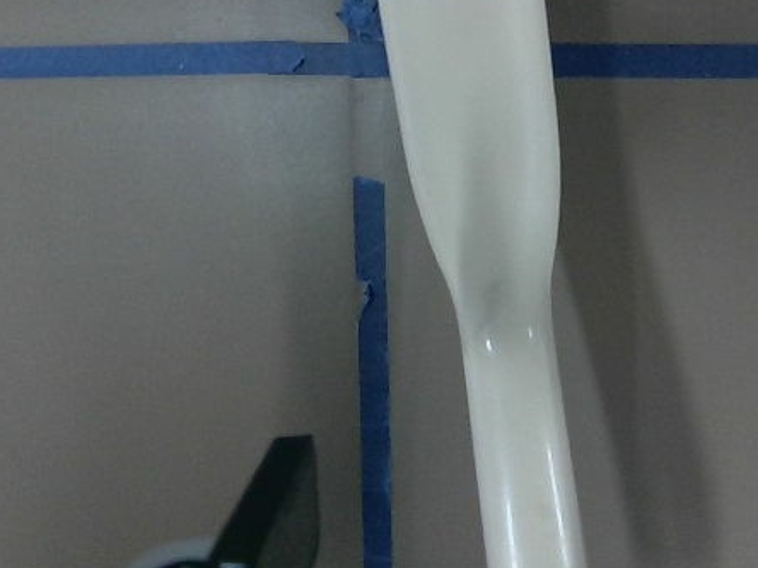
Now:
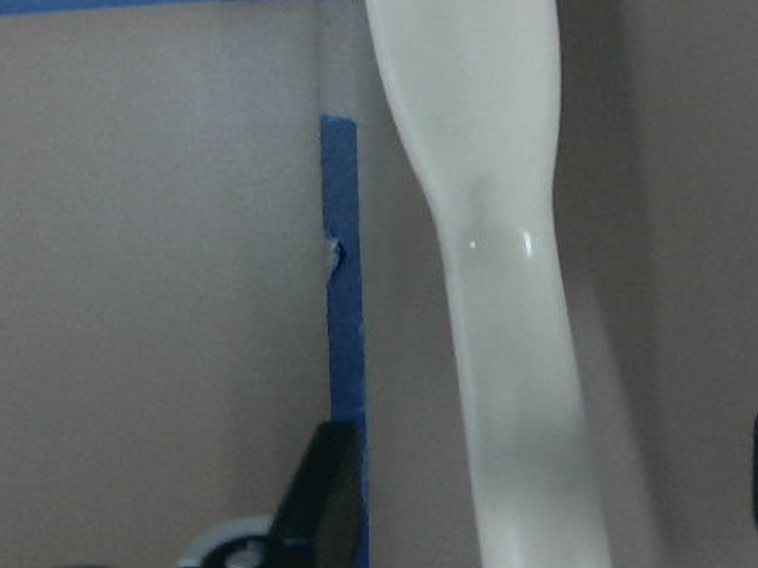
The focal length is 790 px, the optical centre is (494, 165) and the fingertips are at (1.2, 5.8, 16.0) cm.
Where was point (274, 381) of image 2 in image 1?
[311, 395]
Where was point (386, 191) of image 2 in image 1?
[410, 243]
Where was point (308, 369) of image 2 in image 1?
[340, 387]
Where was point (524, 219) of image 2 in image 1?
[528, 315]
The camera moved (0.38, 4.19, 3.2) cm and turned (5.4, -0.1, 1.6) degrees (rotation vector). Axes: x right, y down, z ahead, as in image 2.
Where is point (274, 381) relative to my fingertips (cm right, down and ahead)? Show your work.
Same point in image 1: (311, 395)
Lens distortion: small
Without the rotation = (311, 395) rotated by (-5.4, 0.1, -1.6) degrees = (314, 483)
Disparity in y = 483 - 381 = 102 px
Pixels from centre = 483 - 165 = 318 px
Depth = (focal length * move down - pixels from centre * move ahead) / disparity = (790 * 4.19 - 318 * 3.2) / 102 = (3310.1 - 1017.6) / 102 = 2292.5 / 102 = 22.5 cm
Right of the camera = (x - centre x) * depth / focal length = (274 - 494) * 22.5 / 790 = -6.3 cm
Down from the camera = (y - centre y) * depth / focal length = (381 - 165) * 22.5 / 790 = 6.2 cm
Offset = (right, down, depth) - fingertips = (-6.3, 6.2, 22.5) - (1.2, 5.8, 16.0) = (-7.5, 0.4, 6.5) cm
Between the fingers? no
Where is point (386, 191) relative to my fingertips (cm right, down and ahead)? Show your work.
Same point in image 1: (410, 243)
Lens distortion: small
Without the rotation = (410, 243) rotated by (-5.4, 0.1, -1.6) degrees = (414, 321)
Disparity in y = 321 - 191 = 130 px
Pixels from centre = 321 - 165 = 156 px
Depth = (focal length * move down - pixels from centre * move ahead) / disparity = (790 * 4.19 - 156 * 3.2) / 130 = (3310.1 - 499.2) / 130 = 2810.9 / 130 = 21.6 cm
Right of the camera = (x - centre x) * depth / focal length = (386 - 494) * 21.6 / 790 = -3.0 cm
Down from the camera = (y - centre y) * depth / focal length = (191 - 165) * 21.6 / 790 = 0.7 cm
Offset = (right, down, depth) - fingertips = (-3.0, 0.7, 21.6) - (1.2, 5.8, 16.0) = (-4.2, -5.1, 5.6) cm
Between the fingers? no
